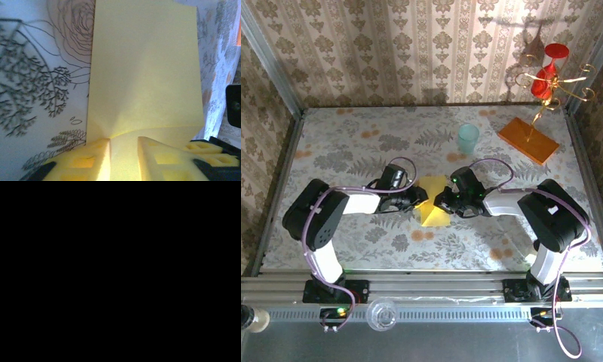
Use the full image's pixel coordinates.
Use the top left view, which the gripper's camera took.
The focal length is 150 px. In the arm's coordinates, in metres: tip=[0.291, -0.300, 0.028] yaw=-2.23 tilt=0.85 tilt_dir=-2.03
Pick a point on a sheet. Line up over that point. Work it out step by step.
Sheet: at (143, 75)
Where the gripper would land: (112, 137)
Offset right in the image ≈ 0.030 m
Offset up in the image ≈ 0.040 m
Image right, in the arm's axes = (cos(yaw), sin(yaw)) = (cos(-2.23), sin(-2.23)) = (-0.612, -0.790)
Image up, in the arm's axes = (-sin(yaw), cos(yaw)) = (0.790, -0.612)
Move = offset right × image right + offset up × image up = 0.030 × (-0.612, -0.790) + 0.040 × (0.790, -0.612) = (0.013, -0.048) m
Target = tip + move = (0.291, -0.300) + (0.013, -0.048) = (0.304, -0.348) m
Length of the move = √(0.013² + (-0.048)²) = 0.050 m
Lined up already (within 0.02 m)? 0.050 ≥ 0.02, so no
